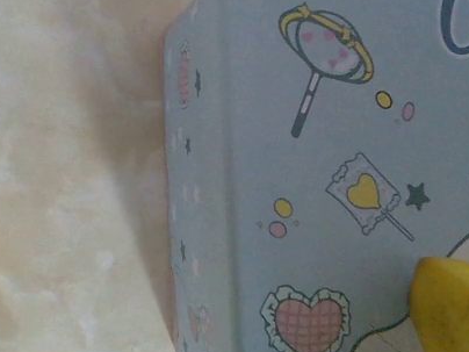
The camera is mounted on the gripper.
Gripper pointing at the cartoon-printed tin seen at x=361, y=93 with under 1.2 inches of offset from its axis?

Nope.

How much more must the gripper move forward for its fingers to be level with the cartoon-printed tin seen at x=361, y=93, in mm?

16 millimetres.

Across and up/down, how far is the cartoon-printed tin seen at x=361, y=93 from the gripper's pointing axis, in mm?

Right 36 millimetres / up 34 millimetres.

